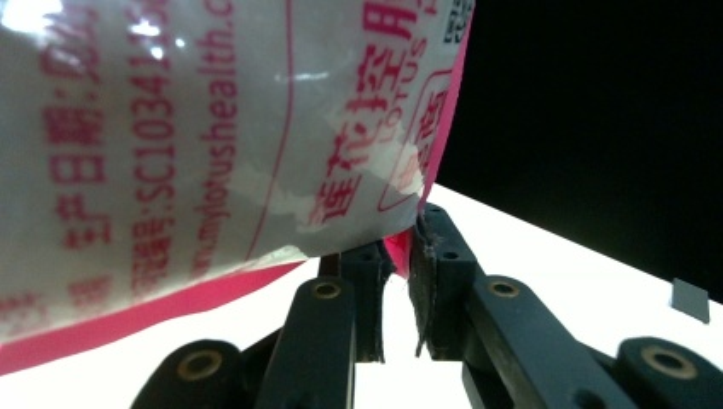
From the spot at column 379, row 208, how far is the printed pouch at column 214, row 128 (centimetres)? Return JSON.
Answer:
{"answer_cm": 4.1}
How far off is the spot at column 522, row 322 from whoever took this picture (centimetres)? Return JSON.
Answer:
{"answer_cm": 6.3}
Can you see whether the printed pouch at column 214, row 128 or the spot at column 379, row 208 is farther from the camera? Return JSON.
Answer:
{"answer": "spot at column 379, row 208"}
